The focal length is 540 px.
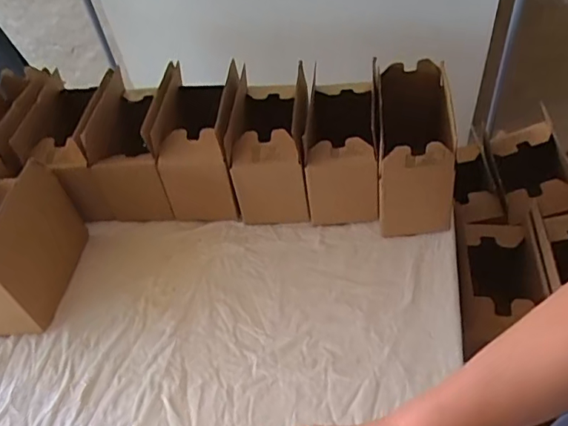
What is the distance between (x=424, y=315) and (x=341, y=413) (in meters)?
0.177

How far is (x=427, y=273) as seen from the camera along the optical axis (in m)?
0.775

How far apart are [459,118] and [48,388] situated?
3.123 ft

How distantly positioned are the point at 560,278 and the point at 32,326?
767 millimetres

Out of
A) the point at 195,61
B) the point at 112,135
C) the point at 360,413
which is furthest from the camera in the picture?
the point at 195,61

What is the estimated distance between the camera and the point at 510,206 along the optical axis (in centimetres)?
95.7

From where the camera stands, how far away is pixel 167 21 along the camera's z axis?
117.3cm

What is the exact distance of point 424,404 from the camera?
13.84 inches

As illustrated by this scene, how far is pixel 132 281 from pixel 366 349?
378 mm

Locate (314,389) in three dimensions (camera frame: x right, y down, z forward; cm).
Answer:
(3.9, 22.5, 68.5)

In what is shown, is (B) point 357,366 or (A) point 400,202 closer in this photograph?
(B) point 357,366

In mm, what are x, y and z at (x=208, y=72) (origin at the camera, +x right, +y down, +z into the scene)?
(-182, -340, 1297)

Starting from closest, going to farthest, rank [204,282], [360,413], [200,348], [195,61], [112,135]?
[360,413] → [200,348] → [204,282] → [112,135] → [195,61]

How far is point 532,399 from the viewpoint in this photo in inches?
13.48

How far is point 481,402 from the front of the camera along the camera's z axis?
343 mm

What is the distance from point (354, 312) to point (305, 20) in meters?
0.540

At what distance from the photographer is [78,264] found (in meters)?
0.873

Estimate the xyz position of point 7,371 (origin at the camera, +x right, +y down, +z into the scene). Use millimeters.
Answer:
(-388, 222, 750)

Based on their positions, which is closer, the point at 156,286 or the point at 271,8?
the point at 156,286

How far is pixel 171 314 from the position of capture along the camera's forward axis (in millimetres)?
783

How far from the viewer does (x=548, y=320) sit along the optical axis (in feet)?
1.173

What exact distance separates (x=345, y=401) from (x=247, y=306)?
19.7 centimetres

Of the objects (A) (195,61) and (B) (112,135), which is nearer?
(B) (112,135)
